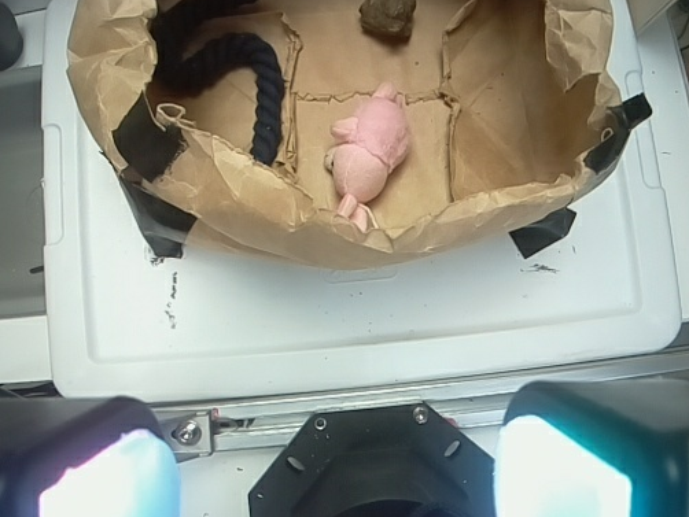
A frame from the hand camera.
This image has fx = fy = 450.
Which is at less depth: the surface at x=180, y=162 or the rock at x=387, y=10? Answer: the surface at x=180, y=162
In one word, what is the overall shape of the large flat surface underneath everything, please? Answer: Rectangular
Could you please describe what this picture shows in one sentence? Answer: A pink soft toy, a dark navy rope and a brown rock-like object lie in an open brown paper container with dividers and black tape, seen from above with parts of a gripper at the bottom.
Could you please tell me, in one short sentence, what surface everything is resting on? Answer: Everything is resting on a white plastic surface that looks like a lid or bin top.
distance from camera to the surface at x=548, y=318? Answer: 290 millimetres
